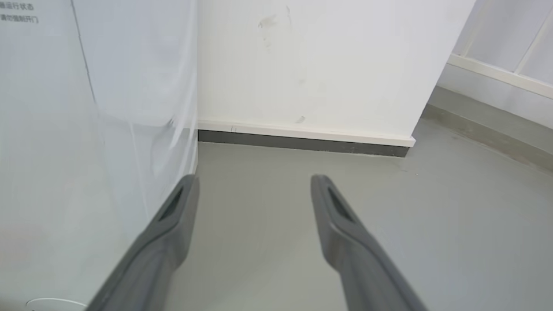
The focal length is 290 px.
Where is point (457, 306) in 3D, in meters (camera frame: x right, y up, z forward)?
(0.364, -0.303, 0.580)

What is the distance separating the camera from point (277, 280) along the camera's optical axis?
0.570 m

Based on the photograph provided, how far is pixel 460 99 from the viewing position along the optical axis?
4.622 feet

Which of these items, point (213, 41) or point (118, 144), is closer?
point (118, 144)

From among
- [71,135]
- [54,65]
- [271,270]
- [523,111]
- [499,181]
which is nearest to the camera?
[54,65]

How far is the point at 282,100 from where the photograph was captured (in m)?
0.881

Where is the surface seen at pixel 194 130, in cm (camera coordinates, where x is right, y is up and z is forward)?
(-21.5, 6.5, 73.6)

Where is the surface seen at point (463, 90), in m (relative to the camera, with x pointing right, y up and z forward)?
(0.885, 0.309, 1.431)

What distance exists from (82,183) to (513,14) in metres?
1.572

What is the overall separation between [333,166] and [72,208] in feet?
2.540

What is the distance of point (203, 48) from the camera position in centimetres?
78.1

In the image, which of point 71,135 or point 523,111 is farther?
point 523,111

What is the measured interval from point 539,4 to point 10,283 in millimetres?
1720

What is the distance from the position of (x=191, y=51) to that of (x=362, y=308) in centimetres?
63.5

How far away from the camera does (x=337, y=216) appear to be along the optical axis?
0.298 ft

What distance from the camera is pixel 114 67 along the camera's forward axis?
0.719ft

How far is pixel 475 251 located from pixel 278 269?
1.616 ft

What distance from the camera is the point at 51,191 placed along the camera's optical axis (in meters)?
0.228

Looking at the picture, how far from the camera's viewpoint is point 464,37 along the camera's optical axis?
1311 mm

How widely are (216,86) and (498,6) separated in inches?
47.05

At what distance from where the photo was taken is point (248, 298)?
0.529 m

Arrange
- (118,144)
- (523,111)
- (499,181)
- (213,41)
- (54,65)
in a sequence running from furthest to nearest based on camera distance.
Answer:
(523,111) > (499,181) > (213,41) > (118,144) > (54,65)

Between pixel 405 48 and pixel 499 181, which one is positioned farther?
pixel 499 181
